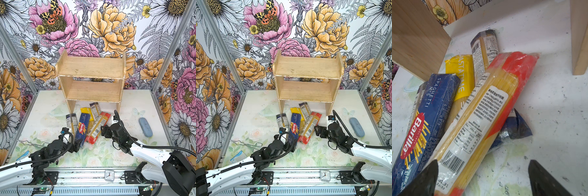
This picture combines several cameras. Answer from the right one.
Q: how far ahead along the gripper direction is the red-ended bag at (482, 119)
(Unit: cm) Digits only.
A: 6.5
